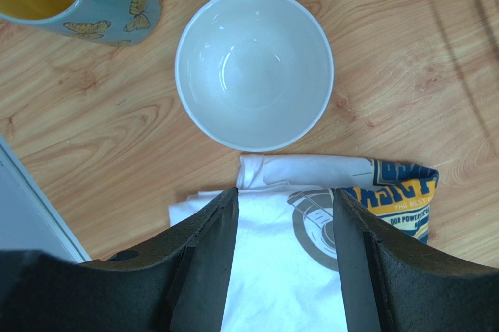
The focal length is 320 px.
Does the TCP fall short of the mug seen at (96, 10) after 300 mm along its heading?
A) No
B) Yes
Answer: A
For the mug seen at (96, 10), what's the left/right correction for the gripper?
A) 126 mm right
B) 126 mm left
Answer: B
